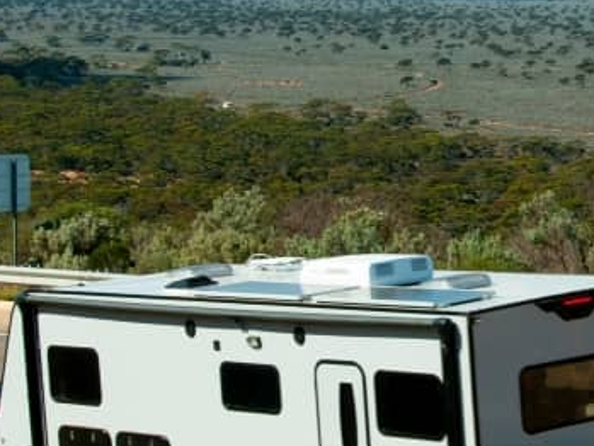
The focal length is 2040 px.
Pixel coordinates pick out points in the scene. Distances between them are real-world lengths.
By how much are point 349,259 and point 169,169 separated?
5318 centimetres

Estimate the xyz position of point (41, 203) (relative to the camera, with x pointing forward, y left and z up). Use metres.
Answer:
(53.23, 6.68, 0.51)

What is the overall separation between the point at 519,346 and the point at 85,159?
187 ft

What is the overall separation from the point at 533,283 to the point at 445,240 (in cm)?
2468

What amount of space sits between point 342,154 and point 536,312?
182 feet

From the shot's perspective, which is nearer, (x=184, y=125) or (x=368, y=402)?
(x=368, y=402)

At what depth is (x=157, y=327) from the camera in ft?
43.1

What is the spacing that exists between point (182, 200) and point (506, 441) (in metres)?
42.8

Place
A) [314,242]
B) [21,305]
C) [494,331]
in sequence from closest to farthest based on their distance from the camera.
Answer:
[494,331]
[21,305]
[314,242]

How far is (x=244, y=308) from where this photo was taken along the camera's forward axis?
1261 centimetres

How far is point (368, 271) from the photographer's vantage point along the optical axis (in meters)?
12.6

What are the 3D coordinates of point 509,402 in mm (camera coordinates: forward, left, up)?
(11629, -1217, -1027)

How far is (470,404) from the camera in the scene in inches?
450

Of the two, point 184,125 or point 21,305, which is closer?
point 21,305

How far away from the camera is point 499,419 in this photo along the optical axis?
455 inches

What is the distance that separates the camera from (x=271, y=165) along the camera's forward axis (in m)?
64.9

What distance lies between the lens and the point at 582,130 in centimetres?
7724

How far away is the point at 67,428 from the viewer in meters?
13.8

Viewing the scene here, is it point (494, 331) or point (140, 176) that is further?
point (140, 176)

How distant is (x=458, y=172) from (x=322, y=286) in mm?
46967

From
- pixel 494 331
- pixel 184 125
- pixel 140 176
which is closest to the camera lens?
pixel 494 331

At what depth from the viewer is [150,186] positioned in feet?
196

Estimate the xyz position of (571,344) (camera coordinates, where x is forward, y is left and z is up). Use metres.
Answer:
(12.08, -1.63, -0.72)
